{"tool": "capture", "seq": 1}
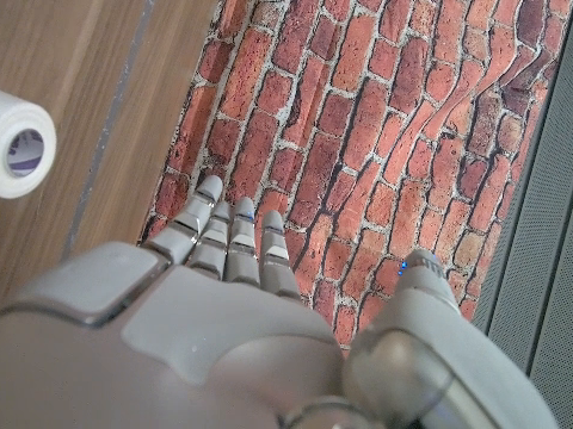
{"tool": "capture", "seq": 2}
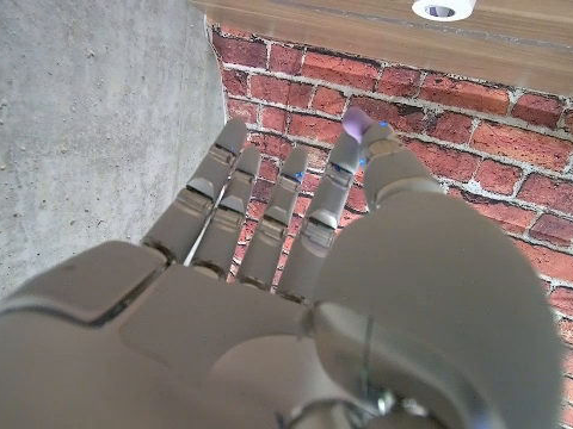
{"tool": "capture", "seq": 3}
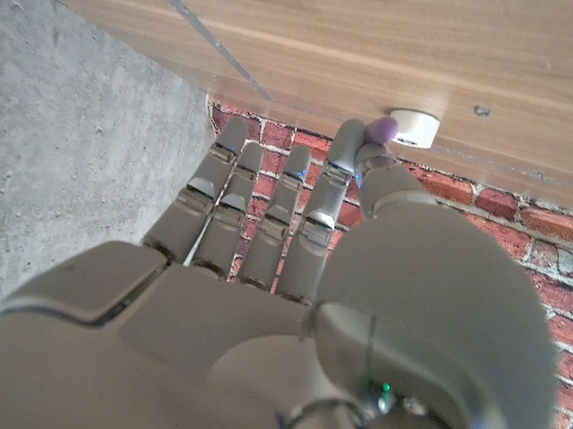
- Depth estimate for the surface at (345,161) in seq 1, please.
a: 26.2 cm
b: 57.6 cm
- b
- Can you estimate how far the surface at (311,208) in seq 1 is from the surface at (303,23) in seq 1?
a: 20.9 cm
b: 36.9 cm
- b
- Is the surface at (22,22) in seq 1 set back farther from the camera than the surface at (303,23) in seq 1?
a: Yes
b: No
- b
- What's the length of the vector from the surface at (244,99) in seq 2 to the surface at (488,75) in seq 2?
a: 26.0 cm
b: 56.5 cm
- b
